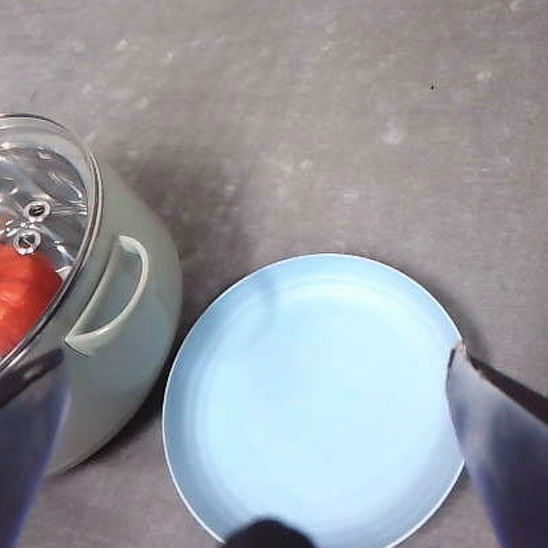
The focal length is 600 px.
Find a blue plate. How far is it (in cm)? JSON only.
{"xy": [306, 416], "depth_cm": 39.2}
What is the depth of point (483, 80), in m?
0.486
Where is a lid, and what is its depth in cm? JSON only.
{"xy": [18, 183], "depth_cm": 46.8}
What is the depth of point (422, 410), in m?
0.367
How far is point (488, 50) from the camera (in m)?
0.501
